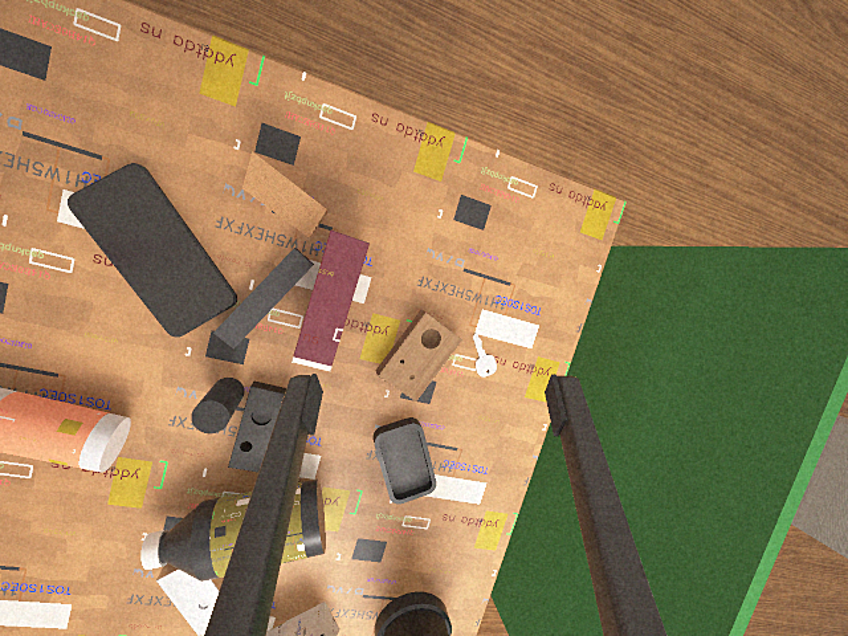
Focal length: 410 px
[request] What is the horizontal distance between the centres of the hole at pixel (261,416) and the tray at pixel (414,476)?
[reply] About 0.155m
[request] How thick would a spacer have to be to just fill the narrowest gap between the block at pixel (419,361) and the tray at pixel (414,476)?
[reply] About 0.025m
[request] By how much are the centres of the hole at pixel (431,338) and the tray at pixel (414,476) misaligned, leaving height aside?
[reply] About 0.138m
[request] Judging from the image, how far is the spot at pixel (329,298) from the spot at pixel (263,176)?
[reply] About 0.119m
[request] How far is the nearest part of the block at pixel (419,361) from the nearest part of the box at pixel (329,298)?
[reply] About 0.051m
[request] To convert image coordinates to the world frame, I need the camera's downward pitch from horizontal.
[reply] About 74°
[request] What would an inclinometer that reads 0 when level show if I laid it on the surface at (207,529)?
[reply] About 48°
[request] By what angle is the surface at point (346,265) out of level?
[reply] About 0°
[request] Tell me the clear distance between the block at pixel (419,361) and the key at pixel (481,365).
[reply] About 0.017m
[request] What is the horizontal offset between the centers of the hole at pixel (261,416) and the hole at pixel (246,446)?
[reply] About 0.034m
